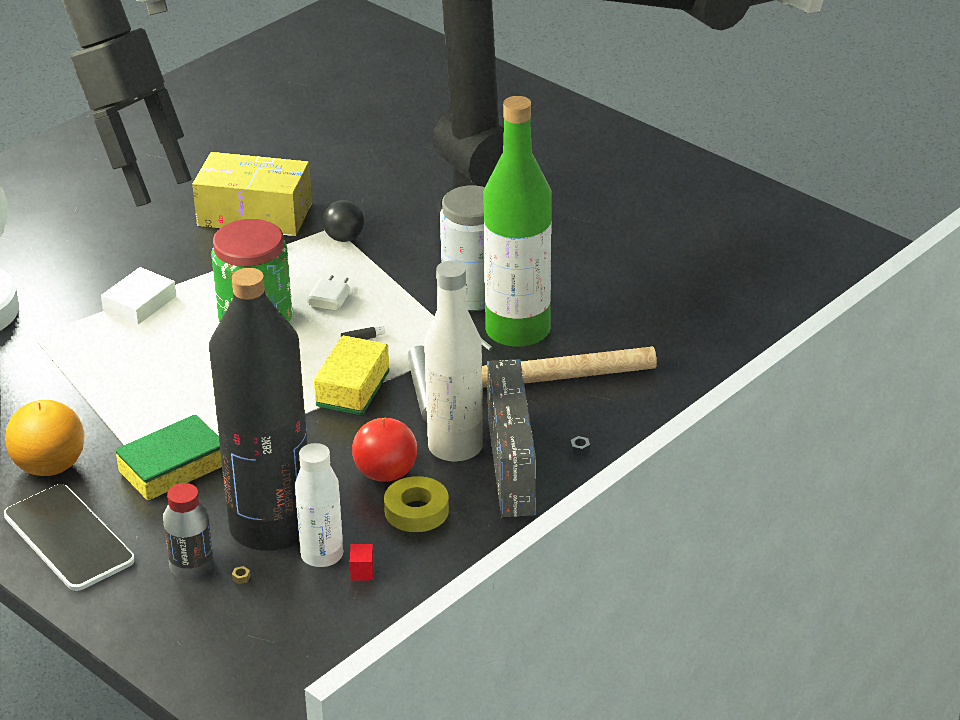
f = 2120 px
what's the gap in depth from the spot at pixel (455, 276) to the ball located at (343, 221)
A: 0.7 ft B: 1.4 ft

B: 1.4 ft

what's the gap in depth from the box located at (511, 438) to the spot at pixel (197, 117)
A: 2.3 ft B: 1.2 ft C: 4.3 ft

A: 2.3 ft

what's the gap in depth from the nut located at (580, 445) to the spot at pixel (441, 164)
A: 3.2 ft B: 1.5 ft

B: 1.5 ft

